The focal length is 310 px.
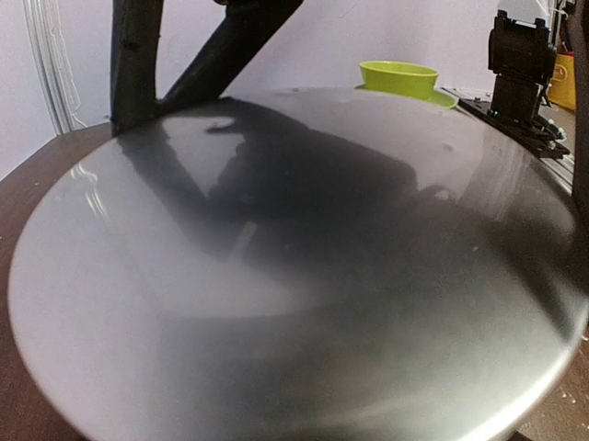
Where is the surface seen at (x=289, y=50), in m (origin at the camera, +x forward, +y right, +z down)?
(0.475, -0.022, -0.311)

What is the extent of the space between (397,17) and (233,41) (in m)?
0.522

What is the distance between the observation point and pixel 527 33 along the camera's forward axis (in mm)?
244

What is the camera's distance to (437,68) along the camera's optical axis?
504 mm

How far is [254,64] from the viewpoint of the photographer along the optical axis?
48.6cm

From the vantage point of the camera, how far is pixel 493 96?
1.105ft

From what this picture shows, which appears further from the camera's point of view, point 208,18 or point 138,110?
point 208,18

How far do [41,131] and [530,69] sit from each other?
78.9 centimetres

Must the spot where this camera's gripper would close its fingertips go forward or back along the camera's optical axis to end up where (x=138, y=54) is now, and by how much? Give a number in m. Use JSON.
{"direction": "back", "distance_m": 0.040}

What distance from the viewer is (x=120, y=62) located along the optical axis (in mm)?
52

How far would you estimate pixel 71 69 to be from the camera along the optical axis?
0.434m

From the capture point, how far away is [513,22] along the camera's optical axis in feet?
0.818

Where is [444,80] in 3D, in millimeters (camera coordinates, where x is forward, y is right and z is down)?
(519, 280, -295)

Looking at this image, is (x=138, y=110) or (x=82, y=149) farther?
(x=82, y=149)

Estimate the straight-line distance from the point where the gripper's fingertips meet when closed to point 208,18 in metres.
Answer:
0.555

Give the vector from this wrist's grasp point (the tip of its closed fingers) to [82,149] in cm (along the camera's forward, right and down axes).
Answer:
(26.1, -31.3, -16.7)

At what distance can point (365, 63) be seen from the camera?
0.405 m

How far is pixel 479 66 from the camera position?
0.500 metres

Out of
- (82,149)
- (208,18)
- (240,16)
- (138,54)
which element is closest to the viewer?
(138,54)

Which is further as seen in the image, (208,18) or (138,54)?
(208,18)

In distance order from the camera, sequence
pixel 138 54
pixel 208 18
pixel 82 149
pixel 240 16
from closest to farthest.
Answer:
pixel 138 54 < pixel 240 16 < pixel 82 149 < pixel 208 18

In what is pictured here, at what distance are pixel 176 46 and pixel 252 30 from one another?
50.0 centimetres

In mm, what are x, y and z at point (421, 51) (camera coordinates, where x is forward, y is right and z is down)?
(484, 223, -332)

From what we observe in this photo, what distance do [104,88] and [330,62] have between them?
43.4 centimetres

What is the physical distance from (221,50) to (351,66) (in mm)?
498

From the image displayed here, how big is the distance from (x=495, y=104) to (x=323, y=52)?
0.982ft
